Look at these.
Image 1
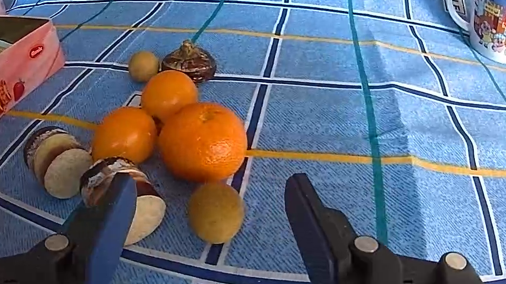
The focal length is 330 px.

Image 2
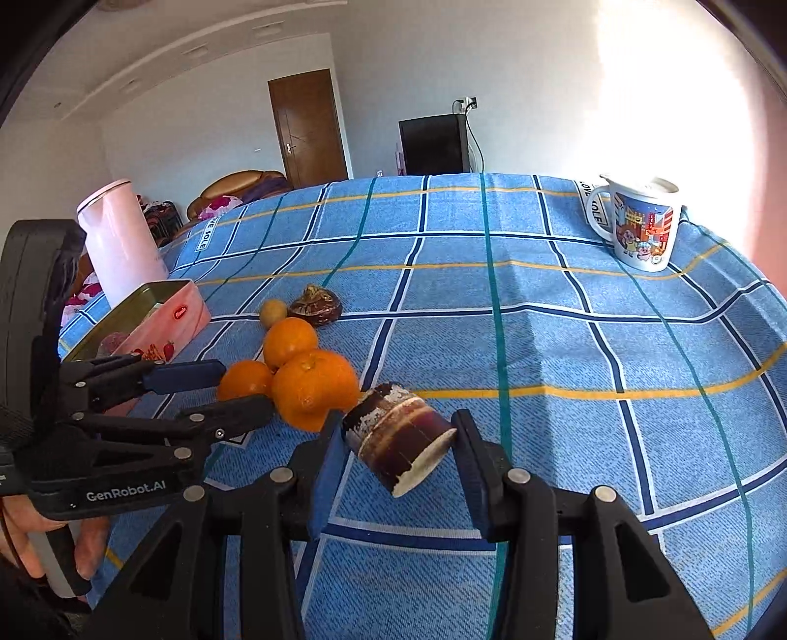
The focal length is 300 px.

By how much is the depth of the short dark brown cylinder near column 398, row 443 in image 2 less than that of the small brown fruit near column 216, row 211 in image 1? 42 mm.
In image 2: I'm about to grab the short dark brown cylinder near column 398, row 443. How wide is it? 36 mm.
